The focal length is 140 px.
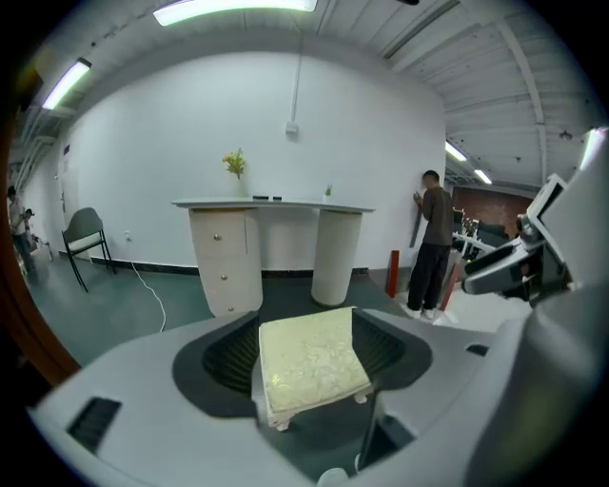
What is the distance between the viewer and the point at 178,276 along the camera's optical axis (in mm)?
1254

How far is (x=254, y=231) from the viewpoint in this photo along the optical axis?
0.802 meters

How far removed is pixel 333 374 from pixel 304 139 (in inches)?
55.93

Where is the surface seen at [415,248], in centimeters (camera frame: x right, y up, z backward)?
(141.8, -6.4, -160.7)

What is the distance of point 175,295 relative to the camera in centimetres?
100.8

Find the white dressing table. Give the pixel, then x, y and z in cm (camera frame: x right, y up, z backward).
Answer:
[271, 204], at (-17.0, 19.8, -68.8)

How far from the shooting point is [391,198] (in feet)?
4.374

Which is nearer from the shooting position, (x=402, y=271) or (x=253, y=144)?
(x=253, y=144)

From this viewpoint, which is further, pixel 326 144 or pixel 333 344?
pixel 326 144

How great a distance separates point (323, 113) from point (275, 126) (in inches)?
16.82

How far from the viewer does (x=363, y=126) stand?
3.477ft

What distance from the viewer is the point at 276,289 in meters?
1.247

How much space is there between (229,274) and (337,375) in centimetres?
69.8

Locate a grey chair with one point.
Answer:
(83, 233)

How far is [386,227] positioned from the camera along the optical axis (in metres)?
1.439

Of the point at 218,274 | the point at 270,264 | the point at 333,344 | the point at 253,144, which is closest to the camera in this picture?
the point at 333,344

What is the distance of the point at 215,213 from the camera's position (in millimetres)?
611

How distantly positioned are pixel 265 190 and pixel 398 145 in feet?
4.589

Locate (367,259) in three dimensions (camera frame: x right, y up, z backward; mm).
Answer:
(692, -173, -1534)
